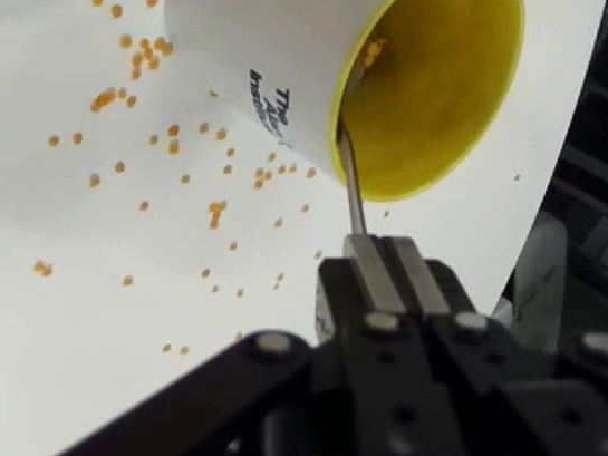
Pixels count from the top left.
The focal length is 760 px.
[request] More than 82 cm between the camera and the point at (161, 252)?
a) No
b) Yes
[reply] a
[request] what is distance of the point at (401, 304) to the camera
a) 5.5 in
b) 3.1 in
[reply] a
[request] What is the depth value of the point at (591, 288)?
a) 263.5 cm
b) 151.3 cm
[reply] a
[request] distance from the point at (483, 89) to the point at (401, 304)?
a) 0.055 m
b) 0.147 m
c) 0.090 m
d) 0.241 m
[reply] b
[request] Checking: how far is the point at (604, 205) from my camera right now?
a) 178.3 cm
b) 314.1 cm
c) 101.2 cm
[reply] a
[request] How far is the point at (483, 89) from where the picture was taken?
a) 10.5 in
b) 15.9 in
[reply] a
